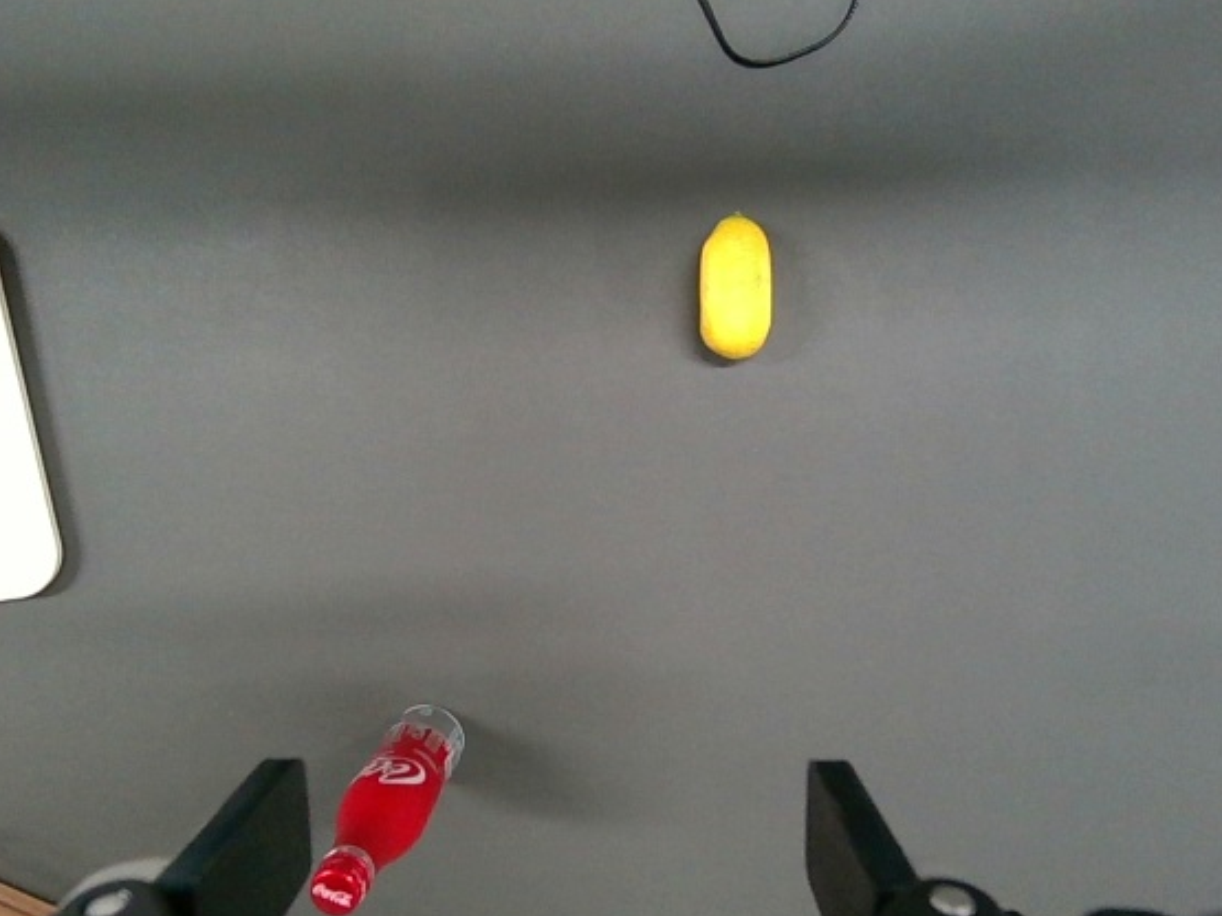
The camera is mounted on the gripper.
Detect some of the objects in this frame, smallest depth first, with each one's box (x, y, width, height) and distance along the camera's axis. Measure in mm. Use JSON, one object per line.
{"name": "red soda bottle", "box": [310, 705, 155, 211], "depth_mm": 491}
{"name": "yellow oblong object", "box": [700, 214, 73, 147], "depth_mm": 508}

